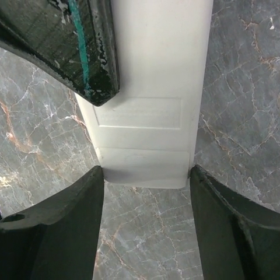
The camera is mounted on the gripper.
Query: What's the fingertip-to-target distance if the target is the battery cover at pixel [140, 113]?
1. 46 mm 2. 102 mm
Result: 1.
